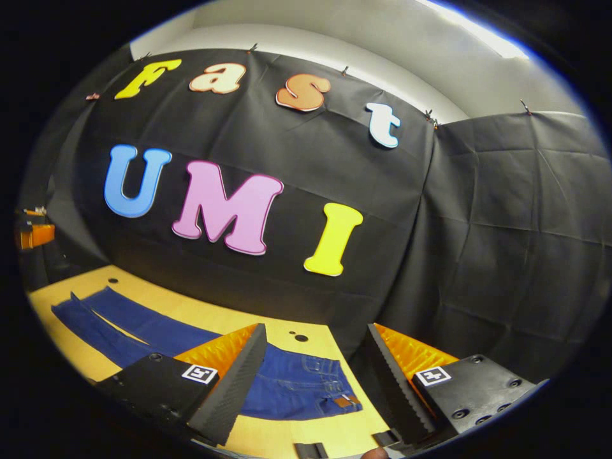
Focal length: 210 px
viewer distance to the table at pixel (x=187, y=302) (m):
0.69
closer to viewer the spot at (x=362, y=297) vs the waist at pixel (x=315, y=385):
waist at pixel (x=315, y=385)
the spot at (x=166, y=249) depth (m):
0.68
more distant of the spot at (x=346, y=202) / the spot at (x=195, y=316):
spot at (x=346, y=202)
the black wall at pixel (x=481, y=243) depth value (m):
0.58
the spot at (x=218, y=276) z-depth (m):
0.73
